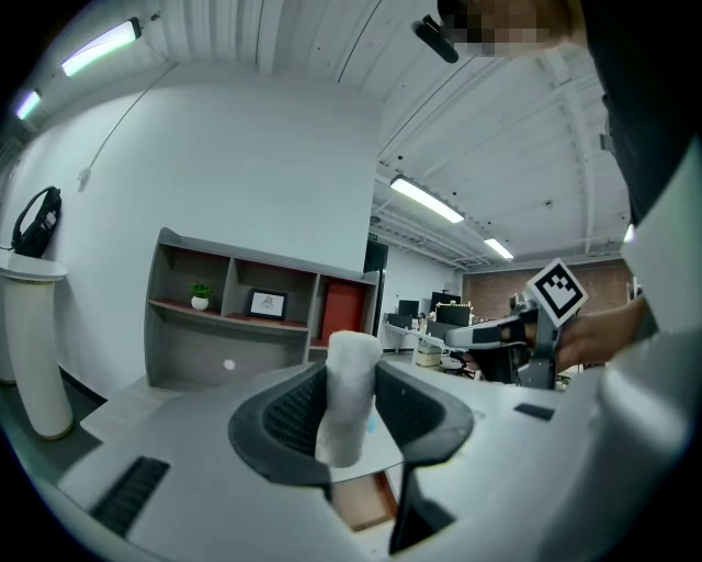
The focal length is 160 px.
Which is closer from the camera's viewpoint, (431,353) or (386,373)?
(386,373)

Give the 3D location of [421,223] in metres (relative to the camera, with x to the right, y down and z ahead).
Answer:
(1.383, -1.143, 3.007)

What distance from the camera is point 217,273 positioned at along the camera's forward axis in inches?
23.03

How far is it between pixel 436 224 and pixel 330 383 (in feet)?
11.851

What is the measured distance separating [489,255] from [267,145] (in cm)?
513.4

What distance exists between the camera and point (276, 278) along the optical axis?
681 millimetres

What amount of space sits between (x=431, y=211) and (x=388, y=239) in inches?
50.02

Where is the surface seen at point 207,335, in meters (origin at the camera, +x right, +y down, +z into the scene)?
(-0.599, 0.225, 0.553)

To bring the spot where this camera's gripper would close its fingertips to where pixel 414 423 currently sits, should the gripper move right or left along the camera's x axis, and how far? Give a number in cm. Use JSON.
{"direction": "right", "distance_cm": 2.6}

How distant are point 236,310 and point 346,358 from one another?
26.86 inches

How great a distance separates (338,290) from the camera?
74.7 centimetres

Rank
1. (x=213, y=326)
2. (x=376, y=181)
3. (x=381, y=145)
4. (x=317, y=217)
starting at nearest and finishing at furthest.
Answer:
(x=213, y=326), (x=317, y=217), (x=381, y=145), (x=376, y=181)

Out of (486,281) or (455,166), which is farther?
(486,281)

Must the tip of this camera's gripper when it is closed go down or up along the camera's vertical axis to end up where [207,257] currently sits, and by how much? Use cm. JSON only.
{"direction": "up", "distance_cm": 15.3}

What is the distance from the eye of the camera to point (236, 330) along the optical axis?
604 mm

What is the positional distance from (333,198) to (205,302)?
74.5cm

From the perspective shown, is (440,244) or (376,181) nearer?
(376,181)

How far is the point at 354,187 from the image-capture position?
2.837ft

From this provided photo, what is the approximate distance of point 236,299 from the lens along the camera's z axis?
600 millimetres

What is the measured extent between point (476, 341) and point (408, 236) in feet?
13.456

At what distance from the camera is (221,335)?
0.577 metres

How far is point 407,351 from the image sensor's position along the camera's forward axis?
4103mm

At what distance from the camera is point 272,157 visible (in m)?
0.688

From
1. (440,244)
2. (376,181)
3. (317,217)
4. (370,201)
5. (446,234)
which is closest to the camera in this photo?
(317,217)

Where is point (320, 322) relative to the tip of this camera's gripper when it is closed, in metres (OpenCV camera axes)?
(-0.145, 0.131, 0.630)

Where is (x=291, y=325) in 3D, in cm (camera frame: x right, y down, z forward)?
(-22.8, 16.7, 60.4)

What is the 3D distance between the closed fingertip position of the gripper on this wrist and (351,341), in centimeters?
1.4
